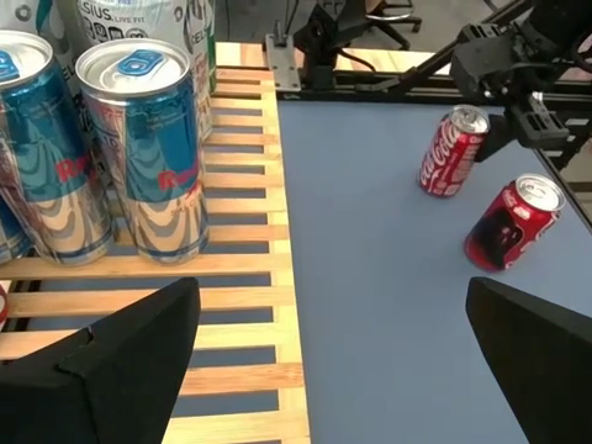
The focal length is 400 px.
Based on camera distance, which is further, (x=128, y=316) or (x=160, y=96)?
(x=160, y=96)

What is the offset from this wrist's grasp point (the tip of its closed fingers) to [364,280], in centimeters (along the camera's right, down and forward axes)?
(7.9, 5.6, 41.2)

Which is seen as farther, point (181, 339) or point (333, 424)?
point (333, 424)

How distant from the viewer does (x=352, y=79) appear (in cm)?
74.3

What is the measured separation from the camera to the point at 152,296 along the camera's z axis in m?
0.091

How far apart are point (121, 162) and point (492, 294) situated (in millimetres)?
190

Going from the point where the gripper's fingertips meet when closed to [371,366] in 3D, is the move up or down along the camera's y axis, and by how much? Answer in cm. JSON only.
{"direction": "down", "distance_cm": 14.4}

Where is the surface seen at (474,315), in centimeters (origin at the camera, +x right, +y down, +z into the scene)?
(4.7, 2.4, 10.4)

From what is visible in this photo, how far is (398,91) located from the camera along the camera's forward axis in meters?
0.734

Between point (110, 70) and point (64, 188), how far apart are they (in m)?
0.071

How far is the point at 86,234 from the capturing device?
25.5 centimetres

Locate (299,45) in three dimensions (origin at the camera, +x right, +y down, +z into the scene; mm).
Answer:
(5, -301, 681)

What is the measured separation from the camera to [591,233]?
600 millimetres

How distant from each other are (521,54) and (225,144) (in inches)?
12.60

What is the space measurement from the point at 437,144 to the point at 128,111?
0.446 meters

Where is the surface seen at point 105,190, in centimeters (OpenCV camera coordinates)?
(-12.5, -2.1, 26.0)

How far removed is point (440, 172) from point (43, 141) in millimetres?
489

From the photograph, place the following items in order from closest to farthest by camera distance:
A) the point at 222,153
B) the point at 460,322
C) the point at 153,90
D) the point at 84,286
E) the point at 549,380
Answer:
the point at 549,380 < the point at 153,90 < the point at 84,286 < the point at 222,153 < the point at 460,322

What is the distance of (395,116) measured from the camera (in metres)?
0.738

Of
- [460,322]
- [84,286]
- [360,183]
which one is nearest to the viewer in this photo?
[84,286]

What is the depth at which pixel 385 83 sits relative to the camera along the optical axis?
0.746 m

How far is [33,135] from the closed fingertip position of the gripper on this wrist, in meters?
0.173

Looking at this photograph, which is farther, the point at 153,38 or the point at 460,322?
the point at 460,322

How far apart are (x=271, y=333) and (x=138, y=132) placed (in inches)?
6.22

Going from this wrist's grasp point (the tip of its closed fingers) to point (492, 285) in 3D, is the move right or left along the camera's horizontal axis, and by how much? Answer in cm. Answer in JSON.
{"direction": "right", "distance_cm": 3.8}

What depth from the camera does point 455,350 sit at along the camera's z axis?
47.3cm

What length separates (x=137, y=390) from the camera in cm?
7.3
